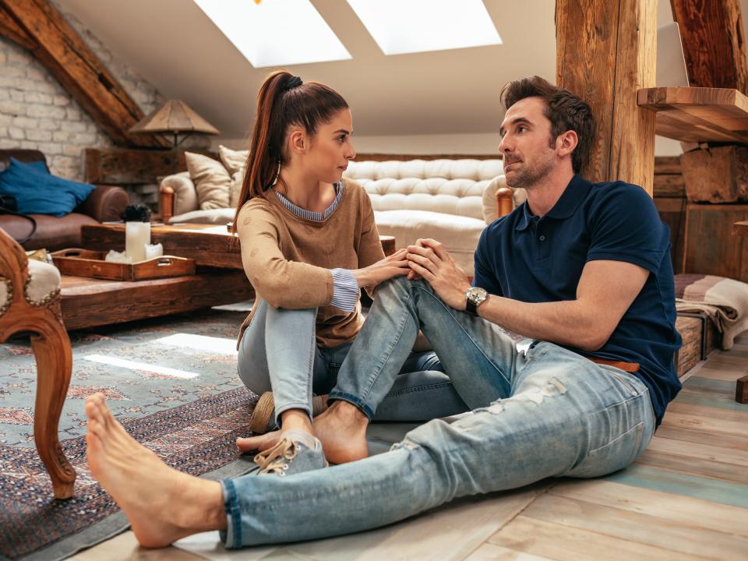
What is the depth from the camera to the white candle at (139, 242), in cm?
374.6
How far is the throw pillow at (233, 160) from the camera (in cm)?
604.7
